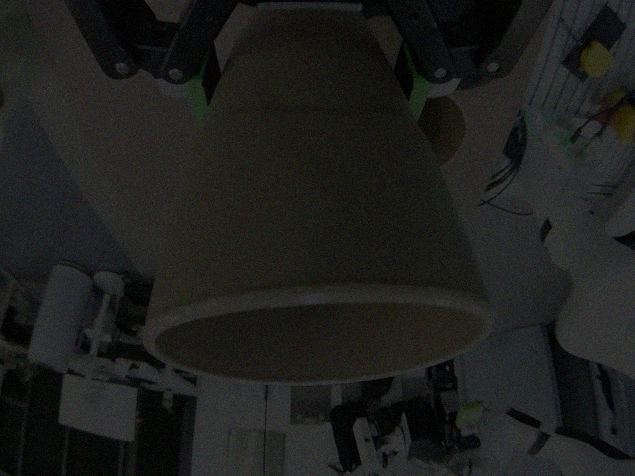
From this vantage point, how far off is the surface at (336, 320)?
0.12 m.
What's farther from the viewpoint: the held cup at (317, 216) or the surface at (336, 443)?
The surface at (336, 443).
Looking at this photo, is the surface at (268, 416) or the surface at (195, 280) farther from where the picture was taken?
The surface at (268, 416).
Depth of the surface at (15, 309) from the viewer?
3.25 m.
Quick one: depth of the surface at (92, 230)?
2.08 m.
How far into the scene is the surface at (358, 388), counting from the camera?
3.49 m.
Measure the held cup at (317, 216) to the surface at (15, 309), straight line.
5.03 m.
